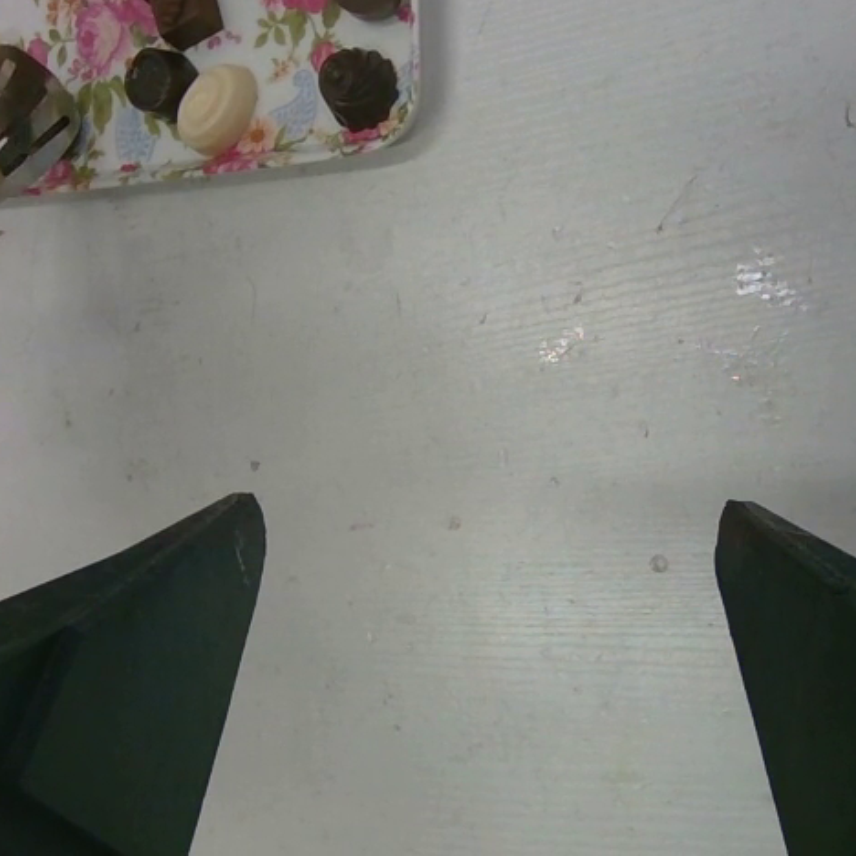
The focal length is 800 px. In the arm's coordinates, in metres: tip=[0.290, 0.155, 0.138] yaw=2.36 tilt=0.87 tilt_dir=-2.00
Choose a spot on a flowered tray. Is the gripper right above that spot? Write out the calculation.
Flowered tray: pixel (75, 19)
Where the gripper would land: (640, 442)
Error right in the image ≈ -0.252 m
Error up in the image ≈ 0.177 m
Image right, in the arm's axes = (cos(yaw), sin(yaw)) = (cos(2.36), sin(2.36)) = (-0.710, 0.704)
Image up, in the arm's axes = (-sin(yaw), cos(yaw)) = (-0.704, -0.710)
Move = error right × image right + error up × image up = -0.252 × (-0.710, 0.704) + 0.177 × (-0.704, -0.710) = (0.054, -0.303) m
New position = tip + move = (0.290, 0.155) + (0.054, -0.303) = (0.344, -0.148) m
Length of the move = √(0.054² + (-0.303)²) = 0.308 m
Lined up (within 0.02 m)? 0.308 ≥ 0.02, so no
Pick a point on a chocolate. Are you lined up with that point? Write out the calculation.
Chocolate: pixel (357, 79)
Where the gripper would land: (640, 442)
Error right in the image ≈ -0.103 m
Error up in the image ≈ 0.130 m
Image right, in the arm's axes = (cos(yaw), sin(yaw)) = (cos(2.36), sin(2.36)) = (-0.710, 0.704)
Image up, in the arm's axes = (-sin(yaw), cos(yaw)) = (-0.704, -0.710)
Move = error right × image right + error up × image up = -0.103 × (-0.710, 0.704) + 0.130 × (-0.704, -0.710) = (-0.018, -0.165) m
New position = tip + move = (0.290, 0.155) + (-0.018, -0.165) = (0.272, -0.010) m
Length of the move = √((-0.018)² + (-0.165)²) = 0.166 m
Lined up (within 0.02 m)? 0.166 ≥ 0.02, so no
